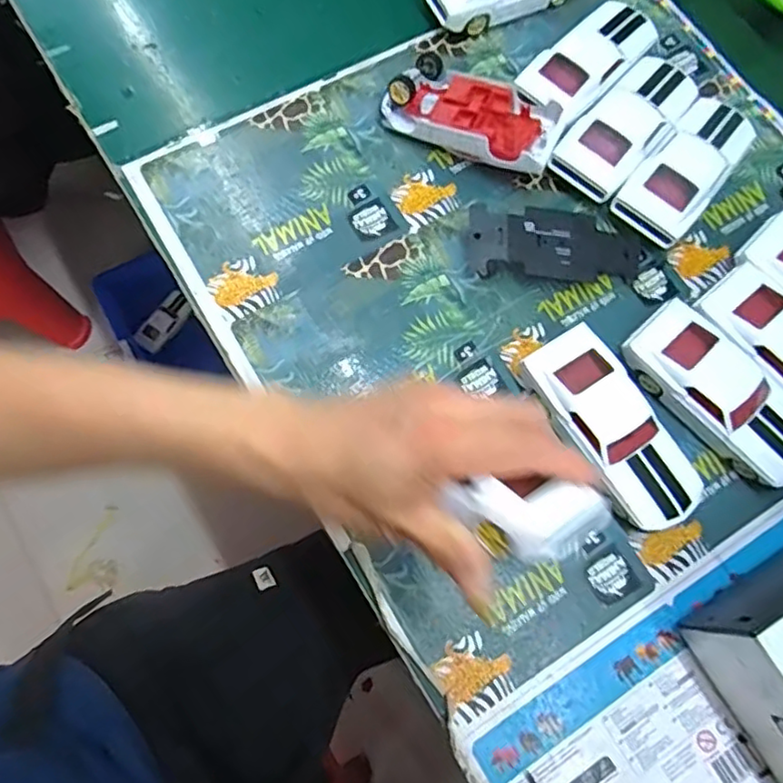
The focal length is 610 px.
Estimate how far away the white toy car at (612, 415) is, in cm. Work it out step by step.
Edge pixels: (548, 342), (680, 523)
Real span ≈ 13.8 cm
Apparent span = sqrt((680 - 548)^2 + (523 - 342)^2) = 224 px
Distance = focal length * real span / apparent span = 610 * 13.8 / 224 = 37.6 cm
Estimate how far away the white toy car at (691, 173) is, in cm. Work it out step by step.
Edge pixels: (735, 108), (636, 231)
Real span ≈ 11.2 cm
Apparent span = sqrt((735 - 636)^2 + (231 - 108)^2) = 158 px
Distance = focal length * real span / apparent span = 610 * 11.2 / 158 = 43.2 cm
